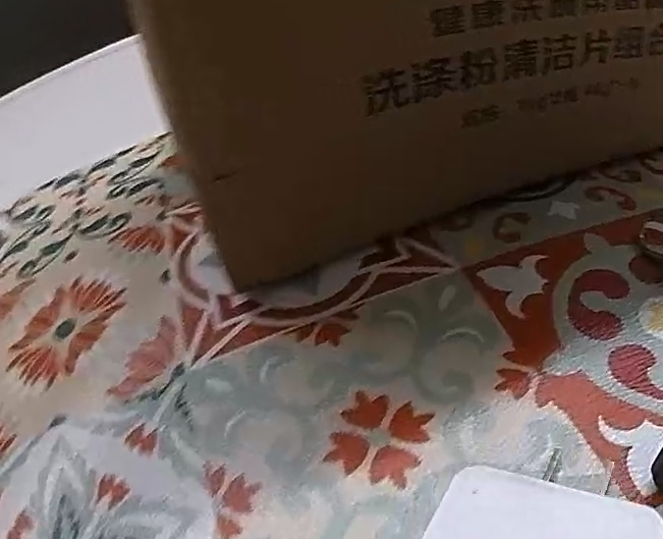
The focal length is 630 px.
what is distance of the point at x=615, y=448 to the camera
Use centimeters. About 13.4 cm.
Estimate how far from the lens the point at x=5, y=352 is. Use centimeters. About 22.3 cm.
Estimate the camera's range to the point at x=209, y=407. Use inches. About 6.9 in.
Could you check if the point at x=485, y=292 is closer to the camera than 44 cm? Yes.
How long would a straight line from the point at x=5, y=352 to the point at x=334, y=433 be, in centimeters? About 14.7 cm.
